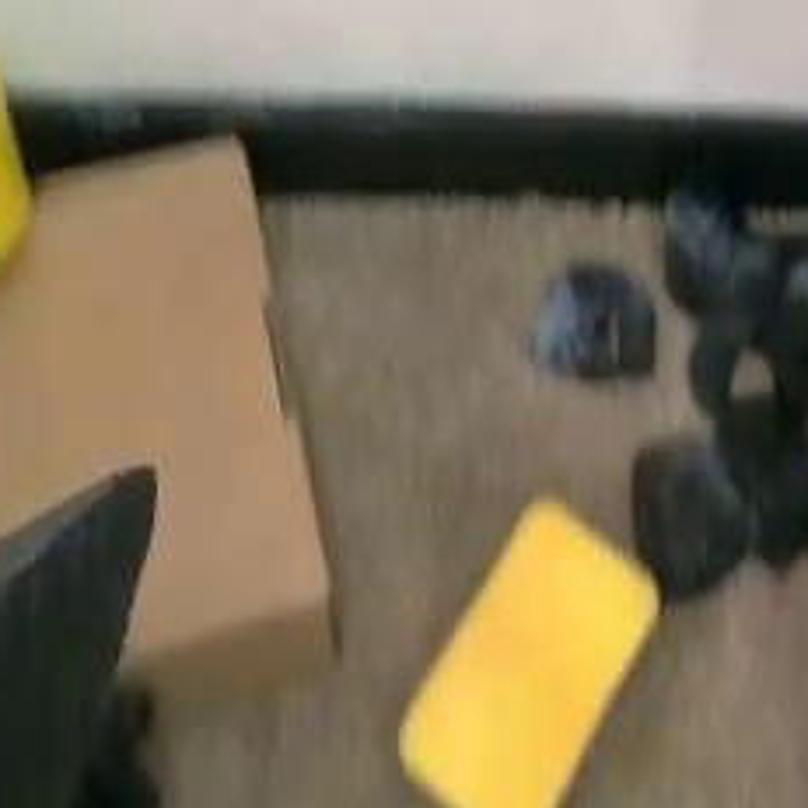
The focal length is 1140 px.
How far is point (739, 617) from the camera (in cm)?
53.6
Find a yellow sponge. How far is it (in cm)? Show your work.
Pixel: (515, 697)
Edges: (453, 640), (599, 716)
Apparent size = sqrt((599 - 453)^2 + (716 - 640)^2) = 165 px
Actual size ≈ 6.8 cm
Distance from the camera = focal length * actual size / apparent size = 1140 * 6.8 / 165 = 47.0 cm
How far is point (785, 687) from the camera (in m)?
0.525
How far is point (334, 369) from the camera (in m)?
0.569
